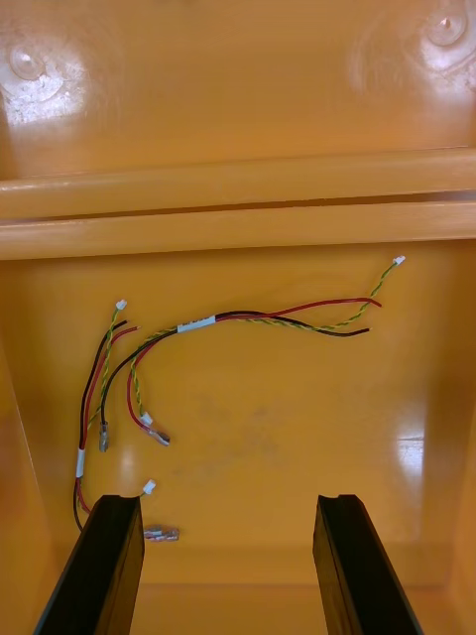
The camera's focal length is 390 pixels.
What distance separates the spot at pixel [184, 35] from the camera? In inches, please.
It's about 7.5 in away.
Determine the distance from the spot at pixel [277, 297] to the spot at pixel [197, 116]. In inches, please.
4.2 in or so.
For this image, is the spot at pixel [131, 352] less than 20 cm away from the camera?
nope
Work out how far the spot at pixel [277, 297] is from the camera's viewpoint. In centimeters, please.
I'd say 23.1 cm.
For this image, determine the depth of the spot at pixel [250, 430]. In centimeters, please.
Looks like 25.9 cm.
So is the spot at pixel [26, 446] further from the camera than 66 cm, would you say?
nope
